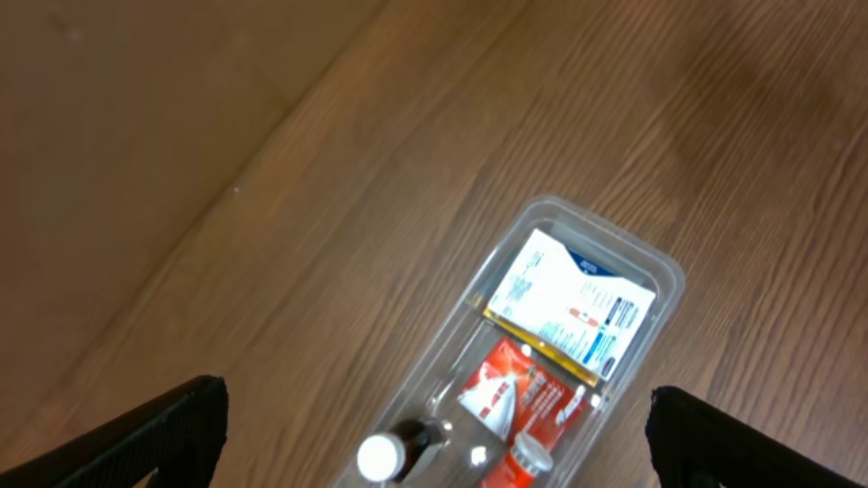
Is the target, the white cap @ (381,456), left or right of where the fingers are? Left.
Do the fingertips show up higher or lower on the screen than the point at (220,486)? Higher.
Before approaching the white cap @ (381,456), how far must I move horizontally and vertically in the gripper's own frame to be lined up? 4cm to the left, then 19cm down.
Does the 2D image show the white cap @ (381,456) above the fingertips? No.
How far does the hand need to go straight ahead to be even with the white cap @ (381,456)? About 14cm.
